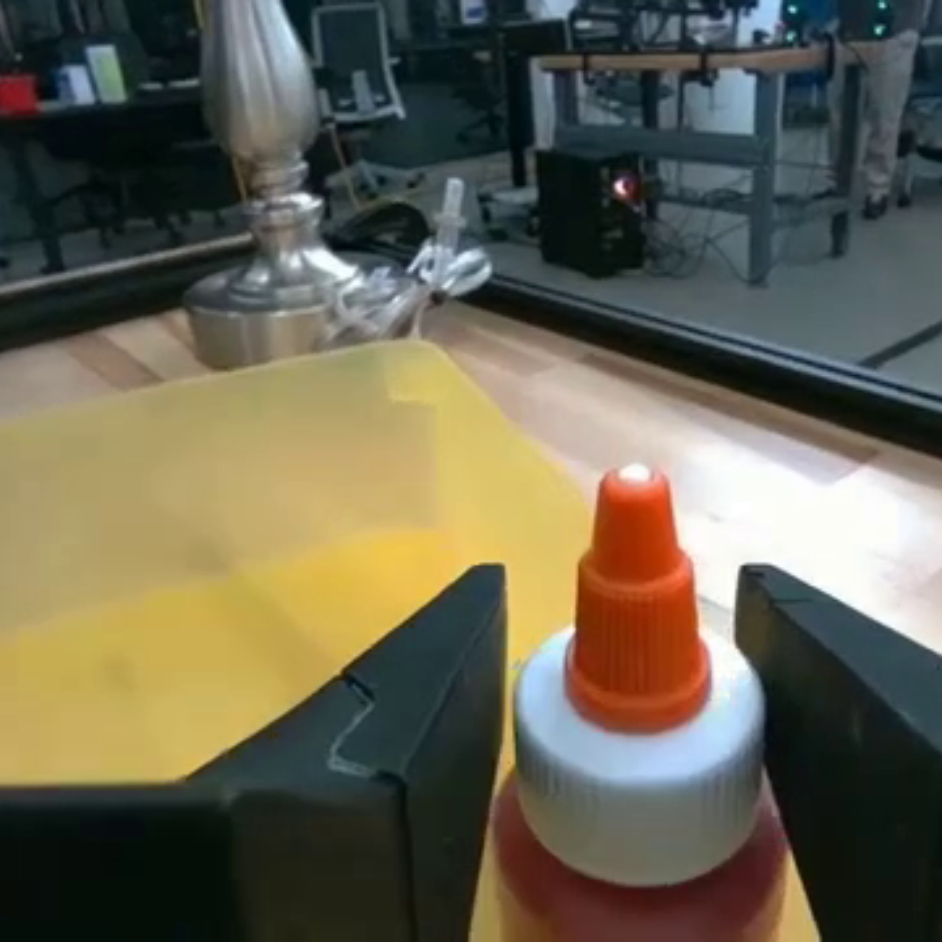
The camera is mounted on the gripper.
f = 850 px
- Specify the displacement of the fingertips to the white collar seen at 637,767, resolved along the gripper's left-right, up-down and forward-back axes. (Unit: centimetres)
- 0.3 cm to the left, then 0.2 cm down, then 2.8 cm back
